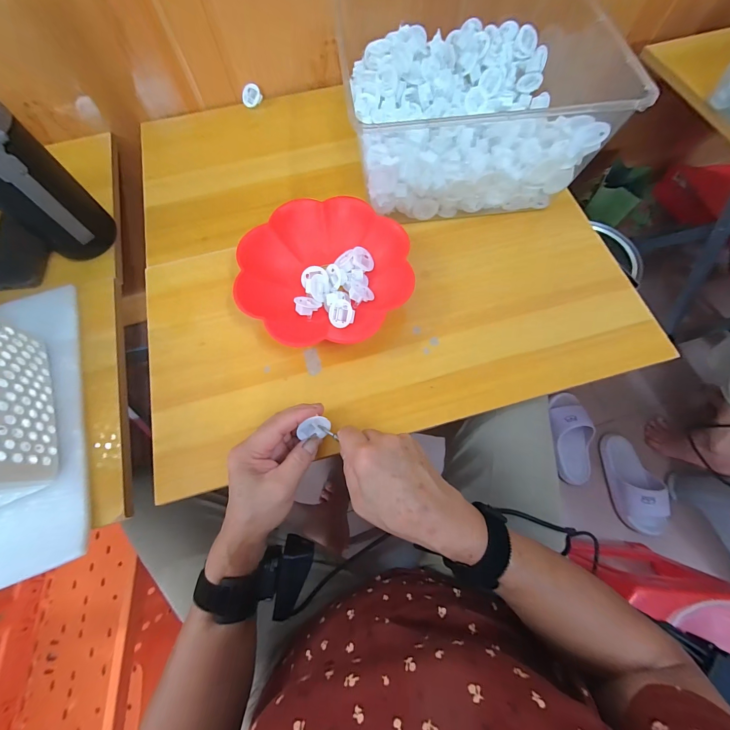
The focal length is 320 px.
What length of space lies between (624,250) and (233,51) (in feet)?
2.418

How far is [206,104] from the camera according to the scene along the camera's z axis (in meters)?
0.524

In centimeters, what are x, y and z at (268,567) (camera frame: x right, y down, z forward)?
(-9.0, 18.9, 29.4)

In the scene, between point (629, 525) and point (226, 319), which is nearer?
point (226, 319)

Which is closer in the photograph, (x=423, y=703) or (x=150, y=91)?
(x=423, y=703)

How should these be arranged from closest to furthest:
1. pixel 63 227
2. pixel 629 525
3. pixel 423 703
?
pixel 423 703 → pixel 63 227 → pixel 629 525

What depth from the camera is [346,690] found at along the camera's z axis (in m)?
0.200

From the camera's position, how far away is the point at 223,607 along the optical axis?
262 mm

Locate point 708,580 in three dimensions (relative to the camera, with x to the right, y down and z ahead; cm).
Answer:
(68.7, 43.1, 63.3)

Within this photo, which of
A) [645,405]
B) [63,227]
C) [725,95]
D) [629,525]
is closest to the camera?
[63,227]

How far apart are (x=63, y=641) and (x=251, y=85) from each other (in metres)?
1.136

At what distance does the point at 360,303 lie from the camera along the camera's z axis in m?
0.382

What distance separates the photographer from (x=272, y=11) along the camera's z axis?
0.452 m

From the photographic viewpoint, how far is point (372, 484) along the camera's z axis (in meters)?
0.245

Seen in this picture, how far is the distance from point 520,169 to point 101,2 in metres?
0.570

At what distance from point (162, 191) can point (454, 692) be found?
0.639 meters

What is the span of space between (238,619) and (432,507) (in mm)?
192

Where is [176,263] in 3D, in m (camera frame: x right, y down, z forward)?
(-0.248, -0.134, 0.417)

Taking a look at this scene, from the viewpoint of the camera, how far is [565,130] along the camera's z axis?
0.369 m

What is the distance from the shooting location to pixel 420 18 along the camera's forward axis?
510mm

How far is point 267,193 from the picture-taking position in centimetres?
46.3

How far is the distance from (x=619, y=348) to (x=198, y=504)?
542mm

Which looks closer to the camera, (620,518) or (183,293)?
(183,293)
